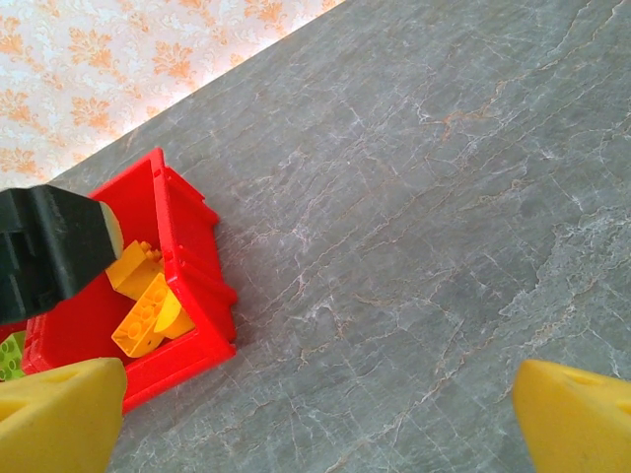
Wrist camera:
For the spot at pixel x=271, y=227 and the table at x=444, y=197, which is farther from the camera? The farther one is the spot at pixel x=271, y=227.
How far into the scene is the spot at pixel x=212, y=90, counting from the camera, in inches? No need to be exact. Roughly 20 inches from the viewpoint.
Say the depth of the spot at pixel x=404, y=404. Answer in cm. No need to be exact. Depth: 22 centimeters.
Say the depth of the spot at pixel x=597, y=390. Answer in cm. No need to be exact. 7 centimeters.
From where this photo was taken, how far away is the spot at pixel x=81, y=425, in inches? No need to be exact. I'd estimate 3 inches.
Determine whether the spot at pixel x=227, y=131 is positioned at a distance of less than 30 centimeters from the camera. no
